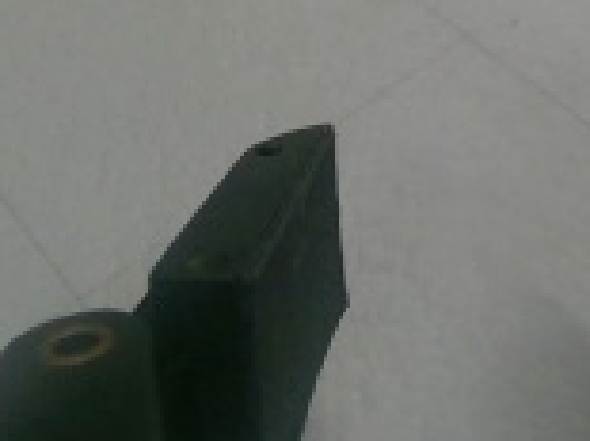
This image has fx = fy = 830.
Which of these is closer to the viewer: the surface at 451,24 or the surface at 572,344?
the surface at 572,344
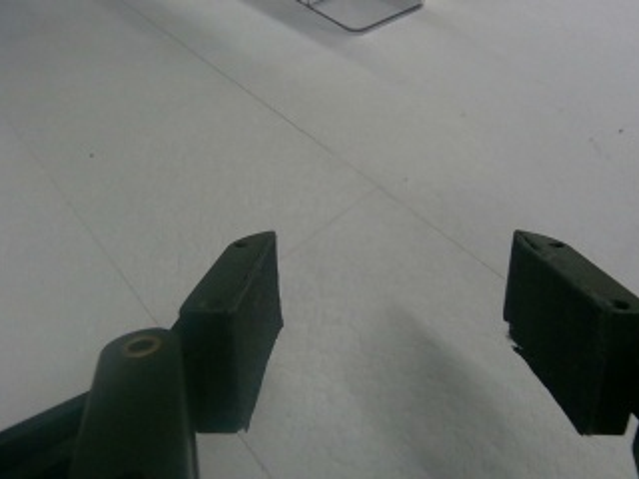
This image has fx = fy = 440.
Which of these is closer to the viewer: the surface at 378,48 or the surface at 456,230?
the surface at 456,230
